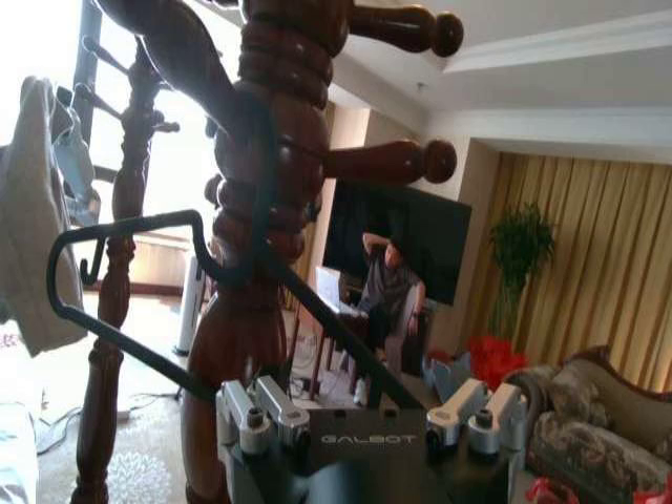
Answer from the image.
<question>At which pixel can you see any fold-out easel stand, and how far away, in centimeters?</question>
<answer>No fold-out easel stand in this image.</answer>
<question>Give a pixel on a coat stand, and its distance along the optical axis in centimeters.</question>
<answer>[238, 328], 26.5 centimetres</answer>
